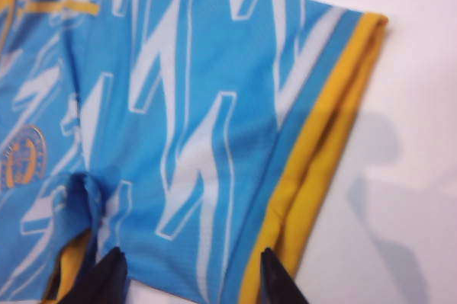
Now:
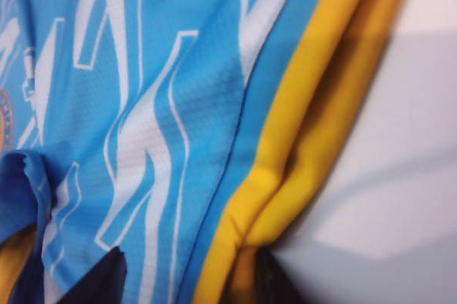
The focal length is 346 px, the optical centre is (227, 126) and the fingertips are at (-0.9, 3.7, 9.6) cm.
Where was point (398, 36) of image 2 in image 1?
[362, 112]
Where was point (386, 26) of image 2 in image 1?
[356, 106]
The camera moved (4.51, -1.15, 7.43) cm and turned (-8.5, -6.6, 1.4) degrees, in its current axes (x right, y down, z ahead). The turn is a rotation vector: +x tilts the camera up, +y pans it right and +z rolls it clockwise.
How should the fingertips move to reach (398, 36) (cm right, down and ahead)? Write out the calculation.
Match in image 1: (362, 112)
Lens distortion: small
Without the rotation = (362, 112) rotated by (8.5, 6.6, -1.4) degrees = (412, 54)
Parallax in y = 54 − 36 = 18 px
Pixels from centre = 54 − 126 = -72 px
Depth = (focal length × move down − pixels from centre × move ahead) / parallax = (346 × (-1.15) − (-72) × 7.43) / 18 = (-397.9 − (-534.96)) / 18 = 137.06 / 18 = 7.6 cm
Right of the camera = (x − centre x) × depth / focal length = (398 − 227) × 7.6 / 346 = 3.8 cm
Down from the camera = (y − centre y) × depth / focal length = (36 − 126) × 7.6 / 346 = -2.0 cm
Offset = (right, down, depth) − fingertips = (3.8, -2.0, 7.6) − (-0.9, 3.7, 9.6) = (4.7, -5.7, -2.0) cm
Between the fingers? no
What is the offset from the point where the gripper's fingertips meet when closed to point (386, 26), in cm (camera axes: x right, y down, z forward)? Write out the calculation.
Match in image 1: (356, 106)
Lens distortion: small
Without the rotation = (356, 106) rotated by (8.5, 6.6, -1.4) degrees = (406, 47)
Parallax in y = 47 − 26 = 21 px
Pixels from centre = 47 − 126 = -79 px
Depth = (focal length × move down − pixels from centre × move ahead) / parallax = (346 × (-1.15) − (-79) × 7.43) / 21 = (-397.9 − (-586.97)) / 21 = 189.07 / 21 = 9.0 cm
Right of the camera = (x − centre x) × depth / focal length = (386 − 227) × 9.0 / 346 = 4.1 cm
Down from the camera = (y − centre y) × depth / focal length = (26 − 126) × 9.0 / 346 = -2.6 cm
Offset = (right, down, depth) − fingertips = (4.1, -2.6, 9.0) − (-0.9, 3.7, 9.6) = (5.0, -6.3, -0.6) cm
Between the fingers? no
